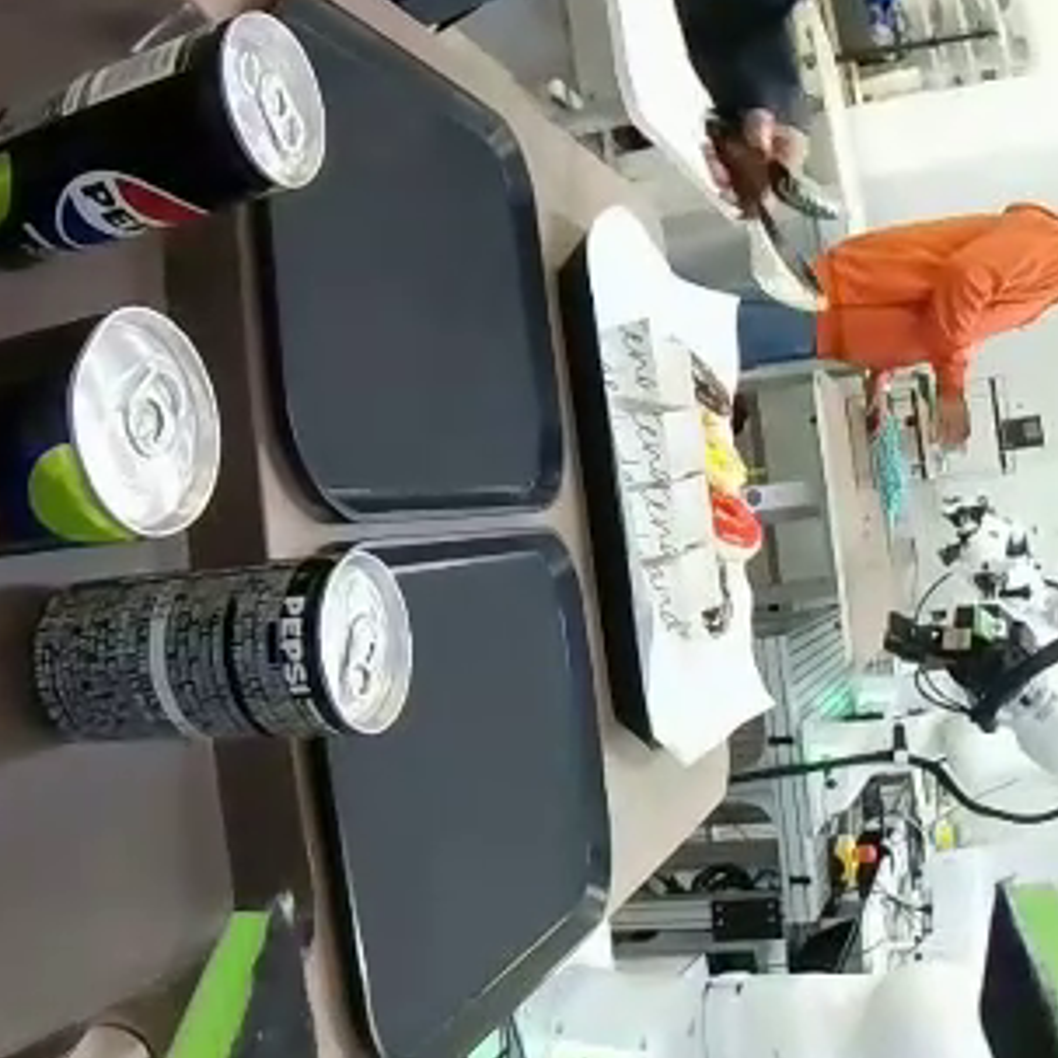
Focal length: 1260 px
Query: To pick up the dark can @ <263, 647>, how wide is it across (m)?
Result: 0.047 m.
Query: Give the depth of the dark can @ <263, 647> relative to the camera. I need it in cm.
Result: 33.2 cm.
